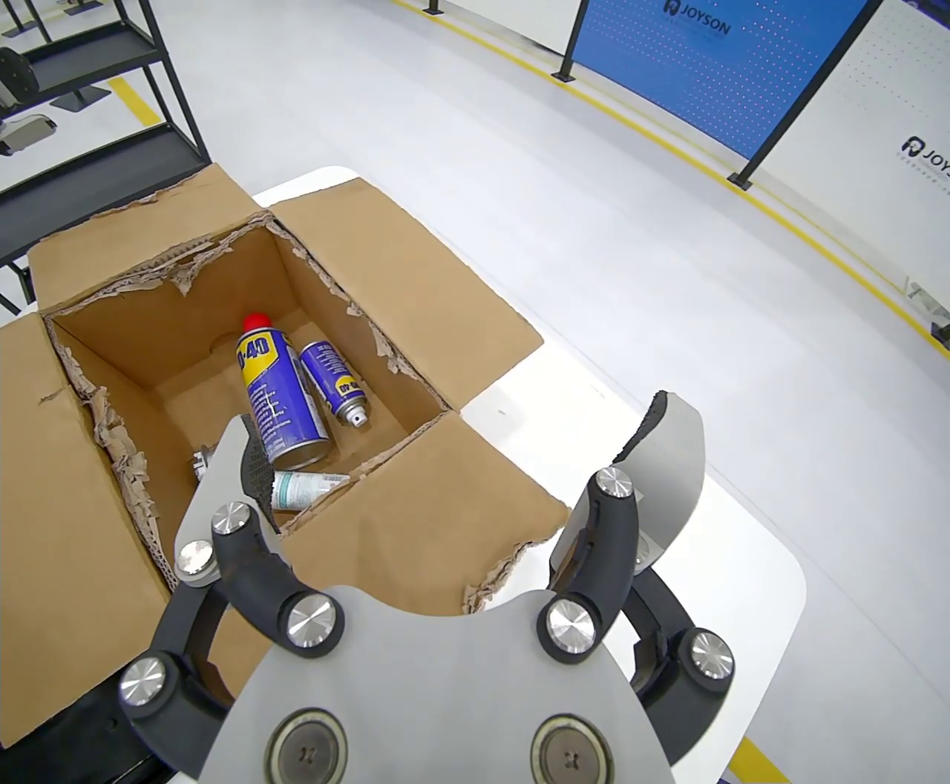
How wide is the smaller blue can at (335, 384), so I know how far to open the claw?
Answer: 4.4 centimetres
Where along the depth axis is the smaller blue can at (335, 384), counting from the camera?
Answer: 42.1 centimetres
Can u tell how long the smaller blue can at (335, 384) is
Answer: 11.9 centimetres
How far is the red cap at (257, 322) from me, looking through this camera?
Answer: 44.3 centimetres
